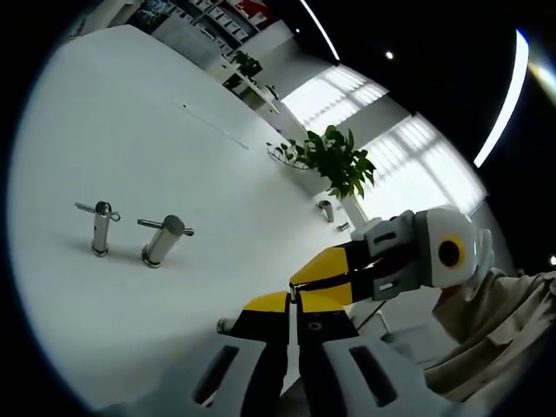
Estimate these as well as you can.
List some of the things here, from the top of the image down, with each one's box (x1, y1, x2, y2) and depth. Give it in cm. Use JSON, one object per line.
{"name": "green potted plant", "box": [224, 50, 262, 89], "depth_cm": 248.6}
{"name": "green potted plant", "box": [267, 125, 376, 200], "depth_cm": 80.5}

